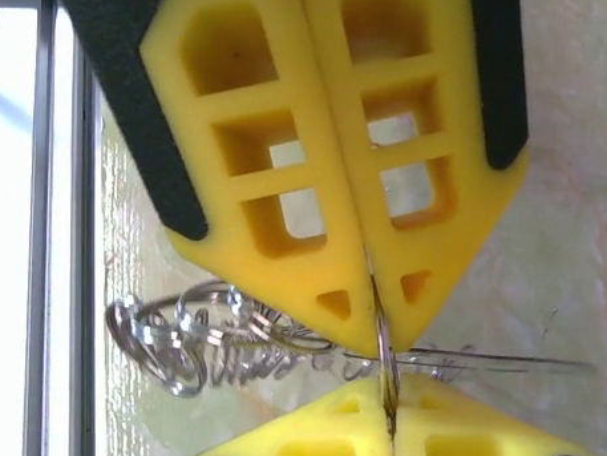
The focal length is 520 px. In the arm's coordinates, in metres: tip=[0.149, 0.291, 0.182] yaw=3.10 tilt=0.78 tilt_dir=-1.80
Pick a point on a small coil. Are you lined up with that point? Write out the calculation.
Small coil: at (207, 335)
Going straight down, the gripper lands at: (328, 389)
Offset right in the image ≈ -0.057 m
Offset up in the image ≈ 0.025 m
Image right, in the arm's axes = (cos(yaw), sin(yaw)) = (cos(3.10), sin(3.10)) = (-0.999, 0.042)
Image up, in the arm's axes = (-sin(yaw), cos(yaw)) = (-0.042, -0.999)
Move = offset right * image right + offset up * image up = -0.057 * (-0.999, 0.042) + 0.025 * (-0.042, -0.999) = (0.056, -0.027) m
Goal = tip + move = (0.149, 0.291) + (0.056, -0.027) = (0.205, 0.264) m
Distance to move = sqrt(0.056^2 + (-0.027)^2) = 0.062 m
Lined up (within 0.02 m)? 0.062 >= 0.02, so no
